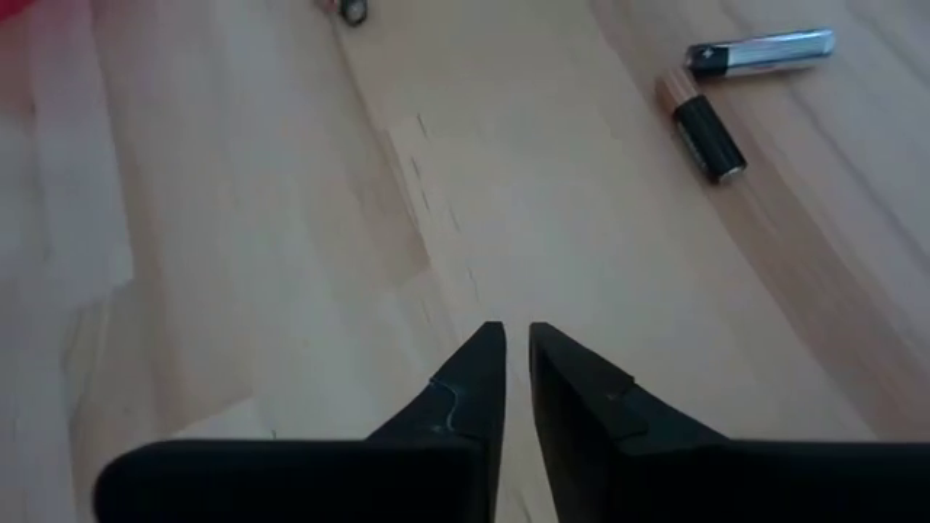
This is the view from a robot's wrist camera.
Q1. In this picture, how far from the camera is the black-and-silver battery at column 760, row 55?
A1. 17.8 cm

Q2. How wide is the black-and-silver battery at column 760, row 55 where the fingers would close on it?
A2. 1.4 cm

